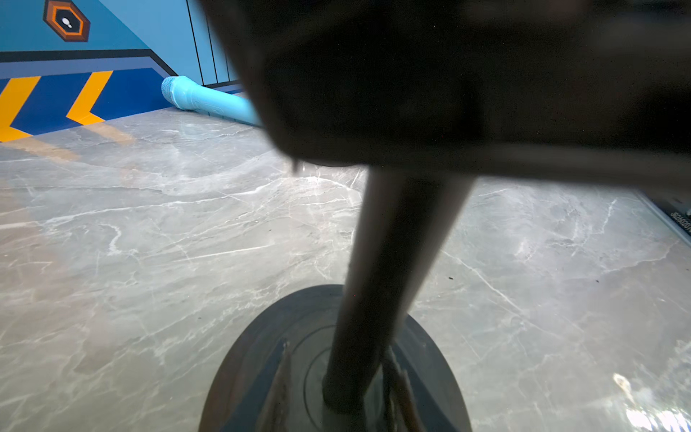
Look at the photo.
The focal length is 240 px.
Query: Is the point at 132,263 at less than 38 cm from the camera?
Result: Yes.
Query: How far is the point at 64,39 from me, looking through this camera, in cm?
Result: About 32.0 cm.
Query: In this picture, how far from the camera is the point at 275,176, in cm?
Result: About 27.2 cm.
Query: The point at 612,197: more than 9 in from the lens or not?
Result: Yes.
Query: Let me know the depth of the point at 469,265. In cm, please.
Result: About 19.2 cm.
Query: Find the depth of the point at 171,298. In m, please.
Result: About 0.147 m.
